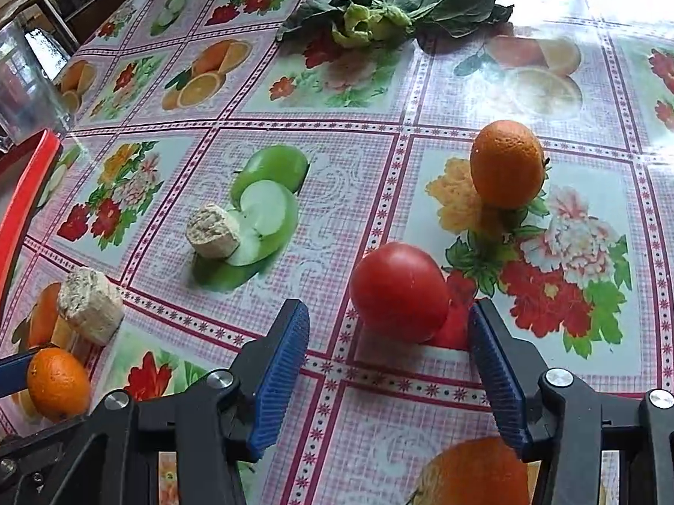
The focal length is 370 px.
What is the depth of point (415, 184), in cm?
16.8
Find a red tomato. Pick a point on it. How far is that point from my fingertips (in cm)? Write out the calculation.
Where the fingertips would meet: pixel (389, 314), depth: about 12.9 cm
Red tomato: pixel (399, 292), depth: about 11.0 cm
Ahead = object depth - fingertip depth = 11.0 - 12.9 = -1.9 cm
Right of the fingertips: about 0.3 cm
Down from the fingertips: about -1.2 cm
Distance = sqrt(ahead^2 + right^2 + down^2) = sqrt((-1.9)^2 + 0.3^2 + (-1.2)^2) = 2.3 cm
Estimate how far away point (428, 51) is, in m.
0.227
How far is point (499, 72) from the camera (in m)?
0.205
